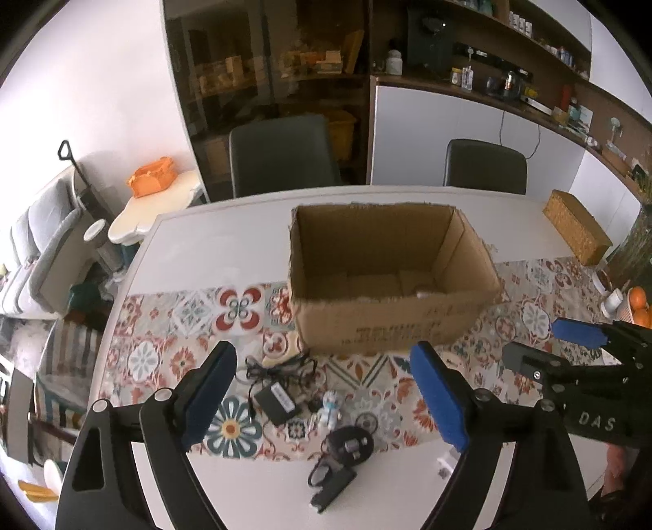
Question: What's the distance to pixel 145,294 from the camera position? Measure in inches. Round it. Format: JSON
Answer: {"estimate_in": 17}

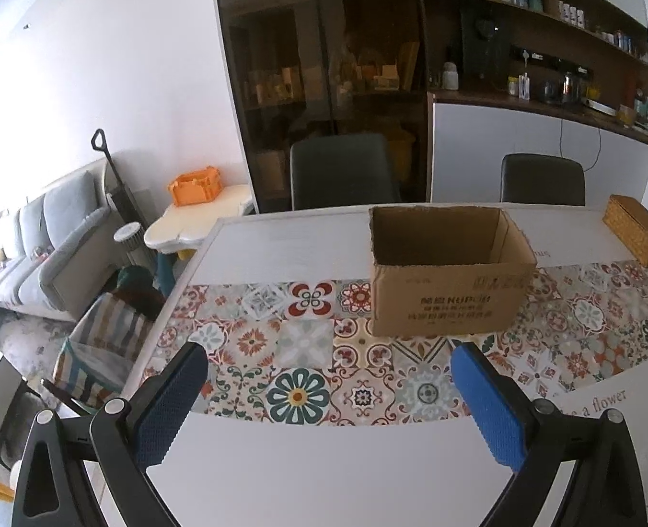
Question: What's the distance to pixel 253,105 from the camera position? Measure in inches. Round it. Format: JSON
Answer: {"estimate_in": 47}

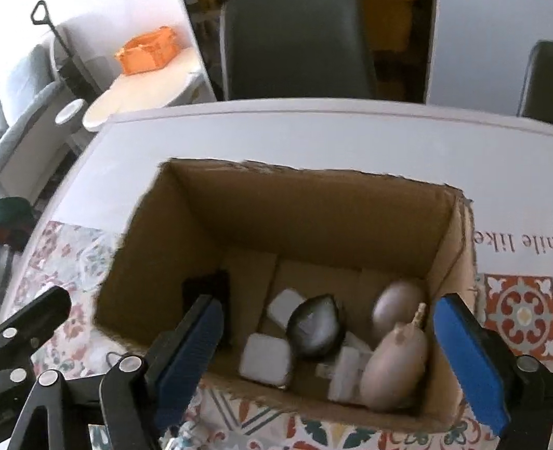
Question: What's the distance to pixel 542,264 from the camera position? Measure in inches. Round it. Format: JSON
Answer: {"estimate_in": 11}

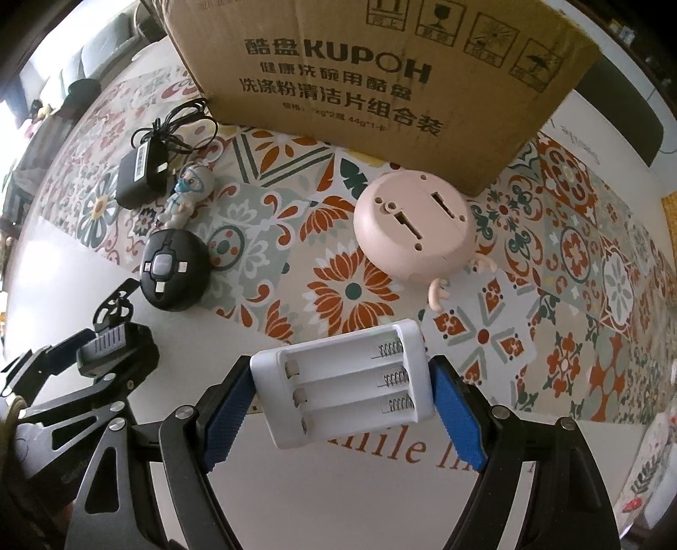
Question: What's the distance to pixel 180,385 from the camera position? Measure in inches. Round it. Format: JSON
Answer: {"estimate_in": 6}

